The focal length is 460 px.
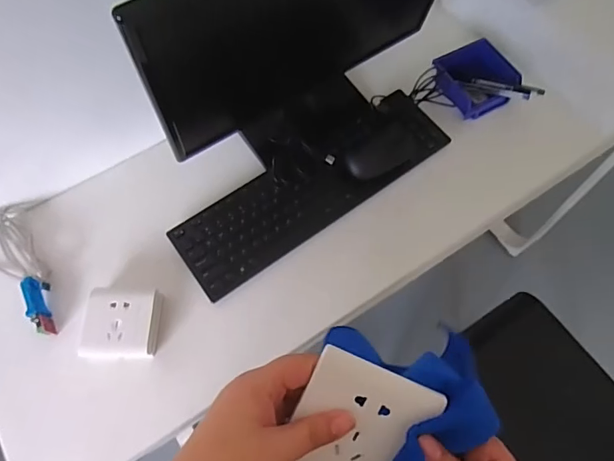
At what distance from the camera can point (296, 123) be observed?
28.41 inches

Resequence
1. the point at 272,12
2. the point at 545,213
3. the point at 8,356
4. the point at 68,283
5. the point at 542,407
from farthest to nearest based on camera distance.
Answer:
1. the point at 545,213
2. the point at 542,407
3. the point at 272,12
4. the point at 68,283
5. the point at 8,356

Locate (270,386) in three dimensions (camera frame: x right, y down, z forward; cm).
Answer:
(-2.4, 10.0, 29.5)

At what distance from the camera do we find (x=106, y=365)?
604mm

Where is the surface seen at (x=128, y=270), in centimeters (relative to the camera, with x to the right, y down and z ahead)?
(-25.9, 5.8, 66.9)

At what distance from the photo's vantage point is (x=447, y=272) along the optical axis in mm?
1389

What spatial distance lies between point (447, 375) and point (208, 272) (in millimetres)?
402

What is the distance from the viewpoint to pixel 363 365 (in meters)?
0.303

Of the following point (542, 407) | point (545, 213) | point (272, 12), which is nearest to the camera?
point (272, 12)

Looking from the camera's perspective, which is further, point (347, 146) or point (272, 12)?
point (272, 12)

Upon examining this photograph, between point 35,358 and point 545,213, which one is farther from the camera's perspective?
point 545,213

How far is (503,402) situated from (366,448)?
2.590 ft

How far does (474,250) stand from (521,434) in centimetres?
60.7

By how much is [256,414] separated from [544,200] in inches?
48.86

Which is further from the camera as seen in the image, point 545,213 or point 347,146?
point 545,213

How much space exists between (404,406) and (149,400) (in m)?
0.427

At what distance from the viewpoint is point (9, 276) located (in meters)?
0.663

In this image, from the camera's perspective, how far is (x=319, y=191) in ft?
2.248

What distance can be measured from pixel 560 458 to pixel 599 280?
107.2 centimetres

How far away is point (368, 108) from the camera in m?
0.733

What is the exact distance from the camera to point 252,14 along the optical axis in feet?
2.517

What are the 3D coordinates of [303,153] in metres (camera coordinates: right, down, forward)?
(-0.006, -0.117, 0.701)

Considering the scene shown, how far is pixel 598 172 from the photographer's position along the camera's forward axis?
1.011 m
